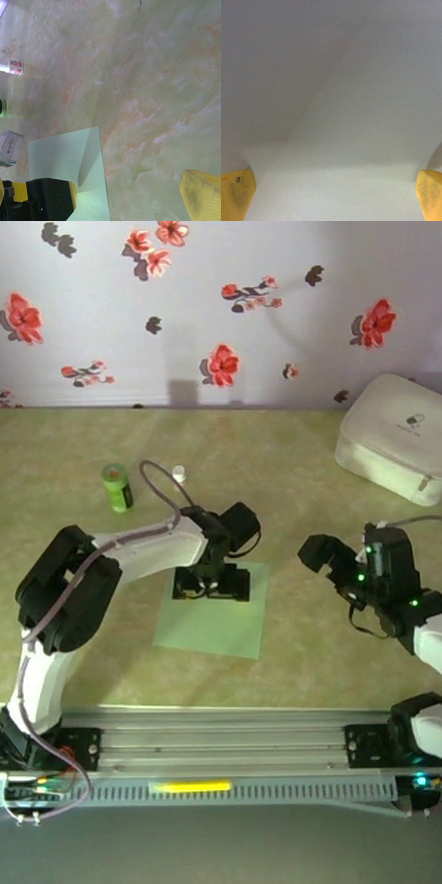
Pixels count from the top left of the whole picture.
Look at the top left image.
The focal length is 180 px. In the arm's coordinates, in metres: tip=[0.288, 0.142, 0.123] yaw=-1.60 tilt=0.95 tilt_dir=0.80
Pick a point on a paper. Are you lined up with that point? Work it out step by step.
Paper: at (63, 158)
Spot straight below the gripper: (174, 159)
Gap right in the picture ≈ -0.170 m
Gap up in the picture ≈ -0.010 m
Picture right, in the arm's axes = (cos(yaw), sin(yaw)) = (cos(-1.60), sin(-1.60)) = (-0.029, -1.000)
Picture up, in the arm's axes = (-sin(yaw), cos(yaw)) = (1.000, -0.029)
Move = gap right · picture right + gap up · picture up = -0.170 · (-0.029, -1.000) + (-0.010) · (1.000, -0.029) = (-0.005, 0.170) m
Goal = tip + move = (0.288, 0.142) + (-0.005, 0.170) = (0.283, 0.312) m
Distance to move = √((-0.005)² + 0.170²) = 0.170 m
Lined up (within 0.02 m)? 0.170 ≥ 0.02, so no
